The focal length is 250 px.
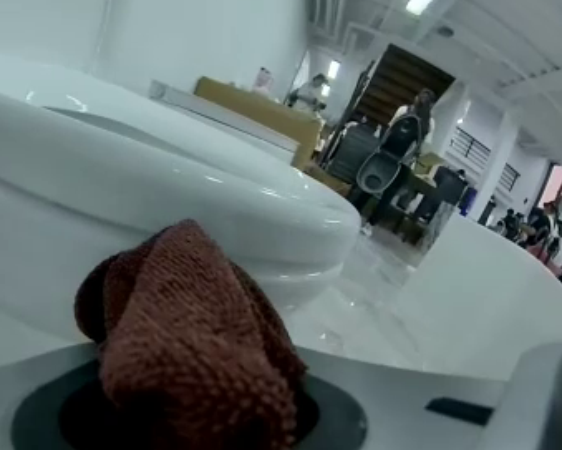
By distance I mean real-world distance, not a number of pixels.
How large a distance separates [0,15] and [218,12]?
1.509 m

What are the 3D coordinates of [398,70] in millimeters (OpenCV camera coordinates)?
(2343, -2718, 4311)

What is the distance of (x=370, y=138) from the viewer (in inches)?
161.58

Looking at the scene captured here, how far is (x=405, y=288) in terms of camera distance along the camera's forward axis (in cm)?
173.1

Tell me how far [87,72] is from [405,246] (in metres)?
3.883

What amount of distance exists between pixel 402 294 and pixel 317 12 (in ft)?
13.382

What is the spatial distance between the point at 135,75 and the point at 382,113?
16.778 feet

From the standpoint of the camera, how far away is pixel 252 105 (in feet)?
4.812

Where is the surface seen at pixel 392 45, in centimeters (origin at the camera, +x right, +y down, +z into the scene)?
(207.0, -287.3, 378.6)

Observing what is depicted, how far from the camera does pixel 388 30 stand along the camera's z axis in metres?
3.404

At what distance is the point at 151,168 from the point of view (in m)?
0.088

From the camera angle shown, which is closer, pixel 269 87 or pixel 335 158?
pixel 269 87

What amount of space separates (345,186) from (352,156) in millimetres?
494

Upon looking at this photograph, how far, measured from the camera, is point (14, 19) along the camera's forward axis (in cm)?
15.0

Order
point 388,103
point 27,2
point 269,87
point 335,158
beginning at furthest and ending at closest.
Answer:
point 388,103, point 335,158, point 269,87, point 27,2

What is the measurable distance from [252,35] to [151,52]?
1.359m

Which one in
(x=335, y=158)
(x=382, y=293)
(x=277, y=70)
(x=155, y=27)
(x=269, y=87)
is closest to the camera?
(x=155, y=27)

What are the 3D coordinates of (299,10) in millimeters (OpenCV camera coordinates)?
(467, -2813, 2840)

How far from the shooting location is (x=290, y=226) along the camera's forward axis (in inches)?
4.98

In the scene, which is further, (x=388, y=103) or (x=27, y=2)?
(x=388, y=103)

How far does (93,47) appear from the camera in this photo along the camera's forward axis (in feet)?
1.038

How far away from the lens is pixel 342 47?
4.421m

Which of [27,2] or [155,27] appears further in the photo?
[155,27]
